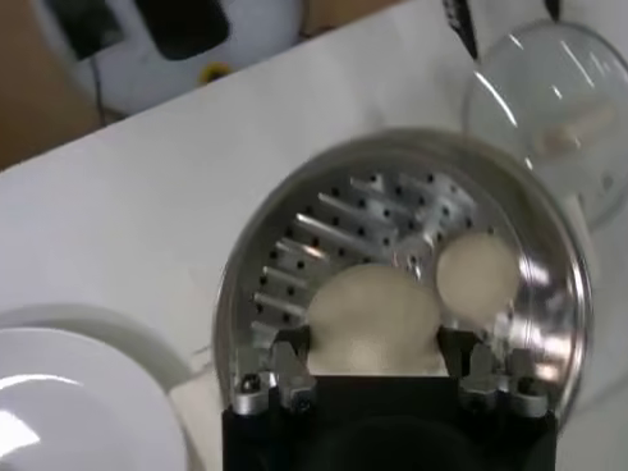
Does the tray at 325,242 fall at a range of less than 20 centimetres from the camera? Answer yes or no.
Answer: No
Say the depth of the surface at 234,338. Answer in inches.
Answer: 12.8 inches
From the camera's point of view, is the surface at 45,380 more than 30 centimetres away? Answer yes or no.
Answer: Yes
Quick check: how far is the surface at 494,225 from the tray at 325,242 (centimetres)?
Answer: 16.1 centimetres
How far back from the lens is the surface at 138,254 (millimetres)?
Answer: 481 millimetres
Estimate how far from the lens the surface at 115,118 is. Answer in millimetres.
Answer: 1009 millimetres
